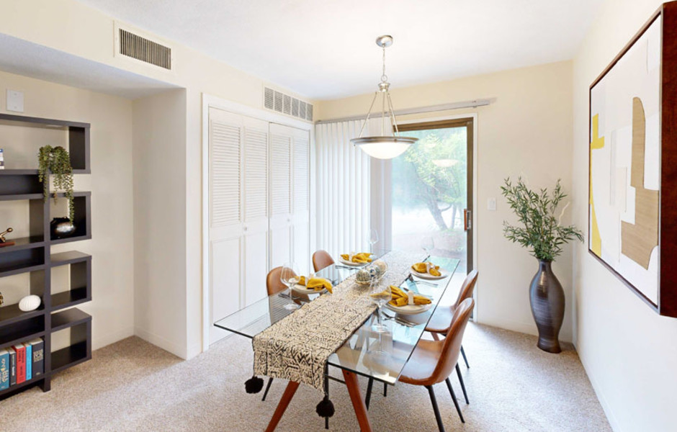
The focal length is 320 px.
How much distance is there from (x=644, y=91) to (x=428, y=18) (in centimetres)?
137

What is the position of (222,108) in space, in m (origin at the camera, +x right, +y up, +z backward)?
(-1.07, 0.99, -2.96)

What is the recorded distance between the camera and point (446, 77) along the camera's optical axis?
3.35 meters

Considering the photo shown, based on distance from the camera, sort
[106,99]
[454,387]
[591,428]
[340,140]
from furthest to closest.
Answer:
[340,140] > [106,99] > [454,387] > [591,428]

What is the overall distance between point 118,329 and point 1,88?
2158 millimetres

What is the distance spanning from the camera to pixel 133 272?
3.16m

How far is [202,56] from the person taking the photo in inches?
109

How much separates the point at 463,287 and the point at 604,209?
0.94m

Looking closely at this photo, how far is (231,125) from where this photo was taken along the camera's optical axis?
3.06 meters

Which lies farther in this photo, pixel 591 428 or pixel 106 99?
pixel 106 99

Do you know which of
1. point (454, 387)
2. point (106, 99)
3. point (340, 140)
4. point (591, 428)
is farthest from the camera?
point (340, 140)

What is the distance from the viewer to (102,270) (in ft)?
9.62

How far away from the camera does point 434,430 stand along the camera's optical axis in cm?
188

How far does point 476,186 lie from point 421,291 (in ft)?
5.62

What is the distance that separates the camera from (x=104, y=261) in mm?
2939

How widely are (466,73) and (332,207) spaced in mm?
2123

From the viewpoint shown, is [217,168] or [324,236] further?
[324,236]

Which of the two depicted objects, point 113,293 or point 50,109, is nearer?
point 50,109

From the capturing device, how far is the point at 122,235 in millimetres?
3051

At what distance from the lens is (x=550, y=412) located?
2035mm

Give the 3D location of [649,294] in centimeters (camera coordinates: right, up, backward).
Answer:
(124, -31, -127)

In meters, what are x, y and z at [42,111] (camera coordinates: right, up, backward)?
(-2.30, 0.82, -2.49)

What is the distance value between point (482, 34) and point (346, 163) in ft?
6.54
